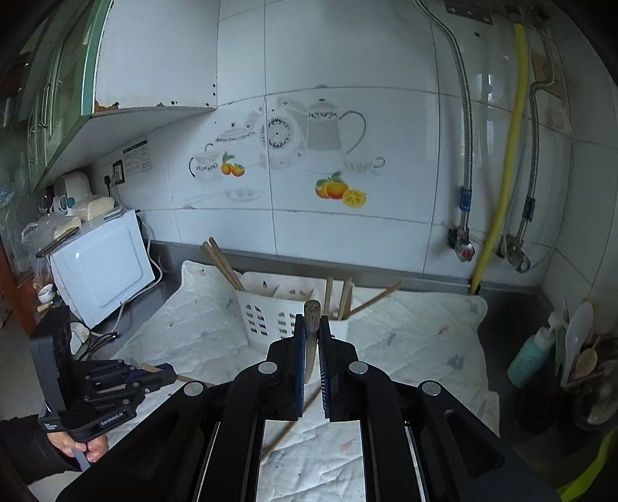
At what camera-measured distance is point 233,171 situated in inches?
19.26

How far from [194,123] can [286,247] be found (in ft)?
1.266

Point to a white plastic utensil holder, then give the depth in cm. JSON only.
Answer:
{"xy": [278, 313], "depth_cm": 37.3}

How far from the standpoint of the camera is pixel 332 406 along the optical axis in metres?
0.067

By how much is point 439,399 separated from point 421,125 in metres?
0.424

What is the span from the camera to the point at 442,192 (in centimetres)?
37.4

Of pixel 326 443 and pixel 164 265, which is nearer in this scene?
pixel 326 443

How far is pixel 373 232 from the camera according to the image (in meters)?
0.458

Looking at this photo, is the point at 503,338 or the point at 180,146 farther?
the point at 180,146

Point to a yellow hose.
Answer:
(510, 155)

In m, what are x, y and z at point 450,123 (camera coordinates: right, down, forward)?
(0.250, -0.244, 0.310)

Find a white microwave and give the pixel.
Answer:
(101, 267)

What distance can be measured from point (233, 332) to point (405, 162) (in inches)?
19.05

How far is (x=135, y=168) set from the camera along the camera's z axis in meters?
0.583

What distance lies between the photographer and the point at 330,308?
1.248ft

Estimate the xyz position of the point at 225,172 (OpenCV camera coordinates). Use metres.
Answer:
(-0.190, -0.208, 0.496)

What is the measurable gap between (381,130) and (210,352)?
1.748ft

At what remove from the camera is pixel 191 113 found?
0.410 metres

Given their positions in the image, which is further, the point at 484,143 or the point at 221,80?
the point at 221,80

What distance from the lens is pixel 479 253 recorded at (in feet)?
1.293
